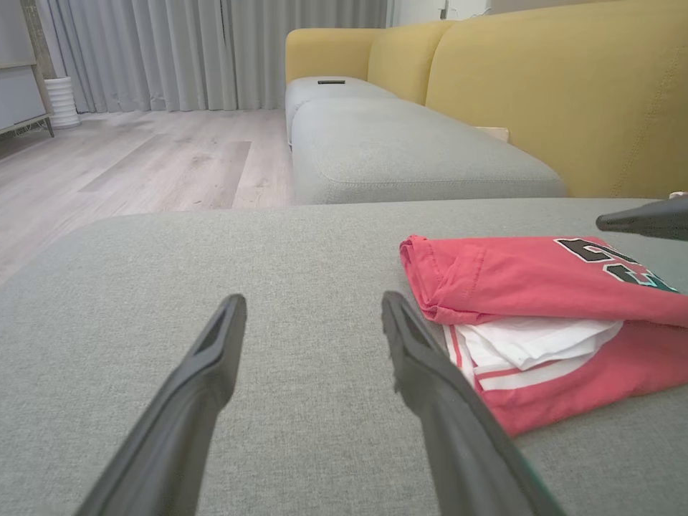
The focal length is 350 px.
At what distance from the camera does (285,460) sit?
0.187 meters

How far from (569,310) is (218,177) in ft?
5.695

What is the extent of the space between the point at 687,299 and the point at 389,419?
217mm

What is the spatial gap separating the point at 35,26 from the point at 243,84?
1.704 metres

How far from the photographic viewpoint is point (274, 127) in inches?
111.32

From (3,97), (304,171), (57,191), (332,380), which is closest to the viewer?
(332,380)

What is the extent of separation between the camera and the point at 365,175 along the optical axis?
2.371 ft

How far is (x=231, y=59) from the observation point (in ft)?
10.988

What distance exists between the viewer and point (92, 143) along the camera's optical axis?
7.411ft

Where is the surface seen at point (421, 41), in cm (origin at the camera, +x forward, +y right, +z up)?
(170.8, 35.9, 102.3)

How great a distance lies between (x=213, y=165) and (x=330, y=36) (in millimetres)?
1487

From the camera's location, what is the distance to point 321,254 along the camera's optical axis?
1.175ft

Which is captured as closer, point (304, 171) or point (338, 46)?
point (304, 171)

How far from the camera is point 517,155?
0.863 meters

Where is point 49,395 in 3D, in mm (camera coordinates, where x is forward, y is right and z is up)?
(206, -195, -91)

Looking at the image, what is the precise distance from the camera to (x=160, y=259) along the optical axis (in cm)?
34.6

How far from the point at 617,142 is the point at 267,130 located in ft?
7.784

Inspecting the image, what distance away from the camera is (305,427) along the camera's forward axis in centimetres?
20.3

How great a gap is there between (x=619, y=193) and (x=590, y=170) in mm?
75

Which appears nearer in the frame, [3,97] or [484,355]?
[484,355]

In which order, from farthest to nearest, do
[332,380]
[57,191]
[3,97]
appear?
[3,97]
[57,191]
[332,380]

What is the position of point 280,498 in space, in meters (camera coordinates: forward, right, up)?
(0.173, -0.033, -0.126)

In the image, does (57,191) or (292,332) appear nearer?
(292,332)
